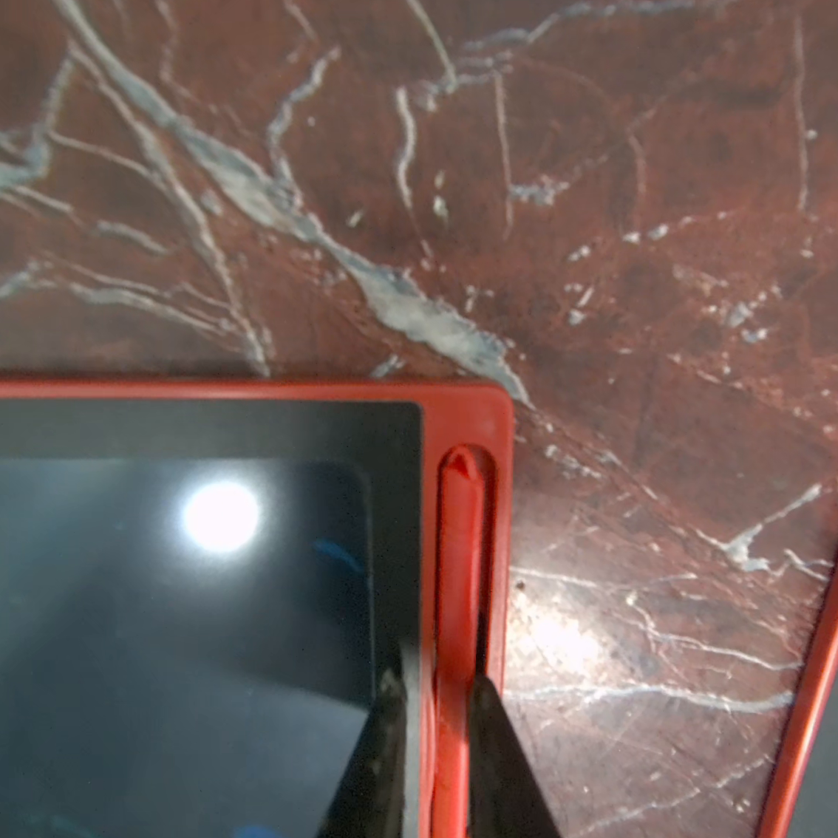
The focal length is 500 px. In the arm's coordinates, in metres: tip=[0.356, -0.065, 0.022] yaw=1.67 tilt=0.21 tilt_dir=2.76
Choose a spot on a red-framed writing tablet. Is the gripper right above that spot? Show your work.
Red-framed writing tablet: pixel (32, 627)
Going straight down, the gripper lands at: (433, 688)
Offset right in the image ≈ -0.072 m
Offset up in the image ≈ 0.017 m
Image right, in the arm's axes = (cos(yaw), sin(yaw)) = (cos(1.67), sin(1.67)) = (-0.099, 0.995)
Image up, in the arm's axes = (-sin(yaw), cos(yaw)) = (-0.995, -0.099)
Move = offset right × image right + offset up × image up = -0.072 × (-0.099, 0.995) + 0.017 × (-0.995, -0.099) = (-0.010, -0.073) m
New position = tip + move = (0.356, -0.065) + (-0.010, -0.073) = (0.346, -0.138) m
Length of the move = √((-0.010)² + (-0.073)²) = 0.074 m
Lined up (within 0.02 m)? 0.074 ≥ 0.02, so no
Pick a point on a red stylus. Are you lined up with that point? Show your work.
Red stylus: pixel (459, 588)
Going straight down, the gripper lands at: (433, 688)
Offset right in the image ≈ 0.004 m
Offset up in the image ≈ 0.022 m
Image right, in the arm's axes = (cos(yaw), sin(yaw)) = (cos(1.67), sin(1.67)) = (-0.099, 0.995)
Image up, in the arm's axes = (-sin(yaw), cos(yaw)) = (-0.995, -0.099)
Move = offset right × image right + offset up × image up = 0.004 × (-0.099, 0.995) + 0.022 × (-0.995, -0.099) = (-0.022, 0.002) m
New position = tip + move = (0.356, -0.065) + (-0.022, 0.002) = (0.334, -0.063) m
Length of the move = √((-0.022)² + 0.002²) = 0.022 m
Lined up (within 0.02 m)? 0.022 ≥ 0.02, so no
